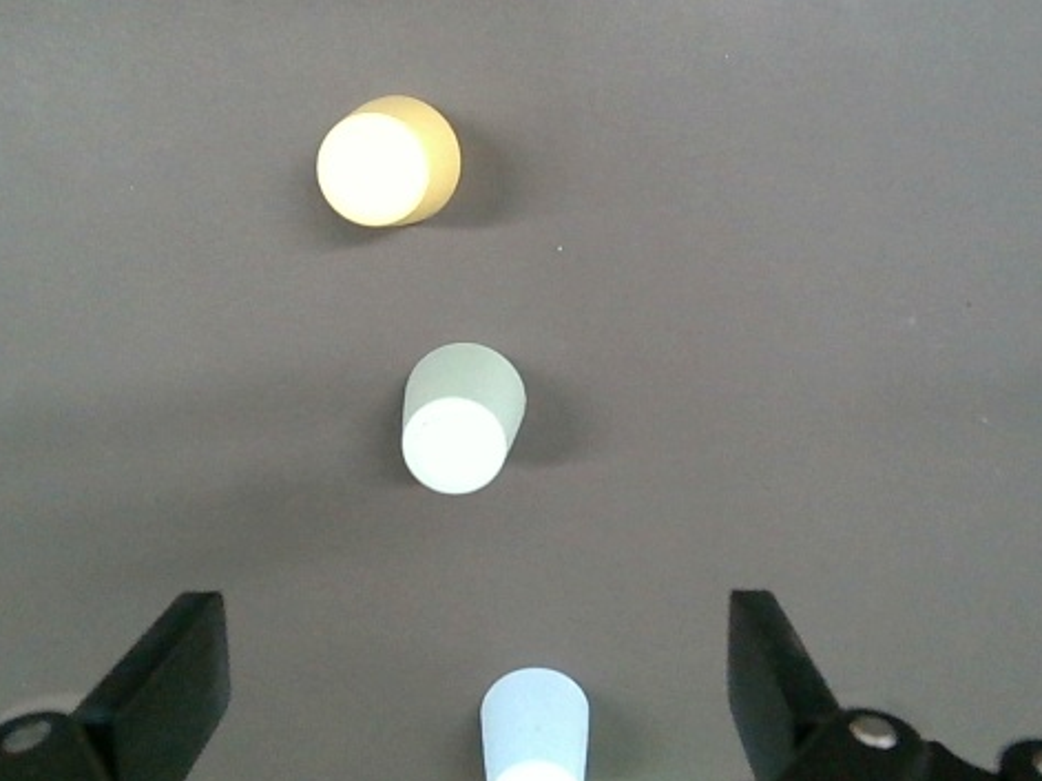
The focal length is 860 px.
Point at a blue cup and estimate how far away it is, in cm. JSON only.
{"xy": [536, 751], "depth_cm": 52.4}
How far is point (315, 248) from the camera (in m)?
0.523
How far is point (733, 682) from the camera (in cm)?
15.1
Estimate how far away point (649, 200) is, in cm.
51.8
